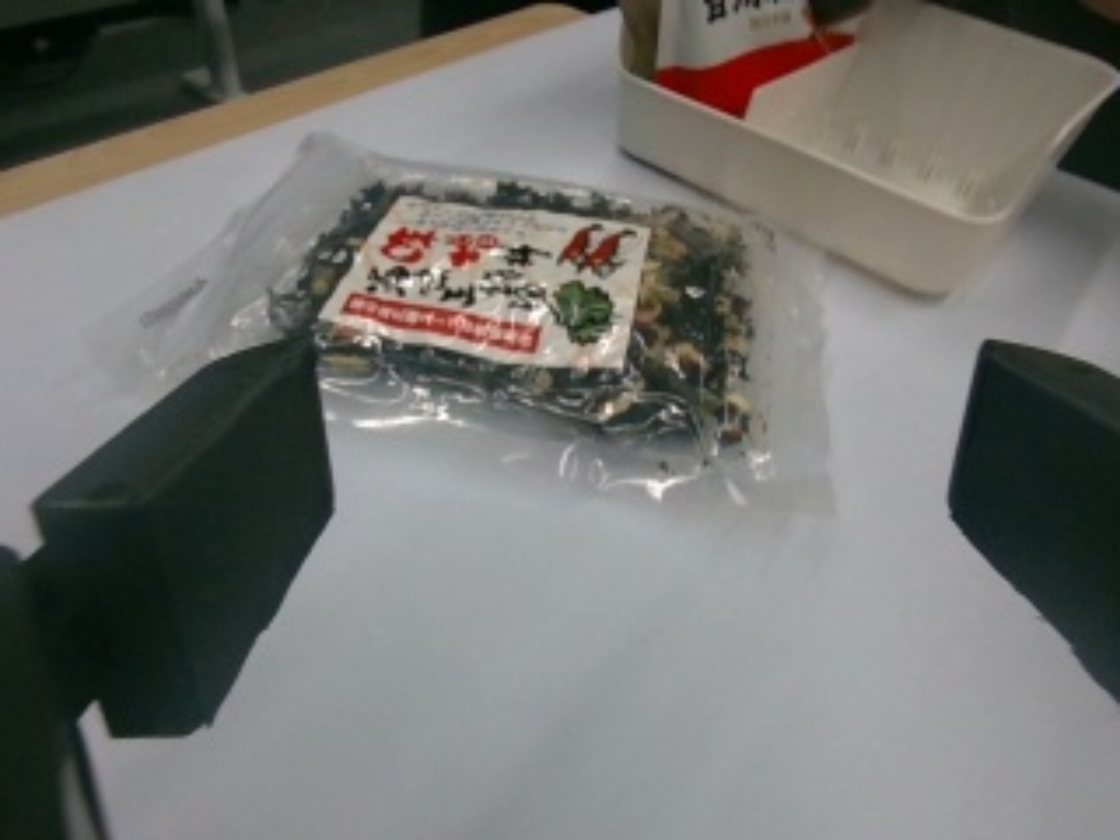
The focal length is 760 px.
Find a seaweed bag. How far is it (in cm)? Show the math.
Pixel: (572, 320)
Edge pixels: (195, 259), (817, 381)
Size in pixels = sqrt((817 - 195)^2 + (381 - 259)^2) = 634 px
Actual size ≈ 27.3 cm
Distance = focal length * actual size / size in pixels = 760 * 27.3 / 634 = 32.7 cm
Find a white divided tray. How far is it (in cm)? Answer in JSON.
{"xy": [890, 152], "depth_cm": 47.0}
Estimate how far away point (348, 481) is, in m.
0.264
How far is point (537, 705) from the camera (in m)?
0.218
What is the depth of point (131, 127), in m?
1.626
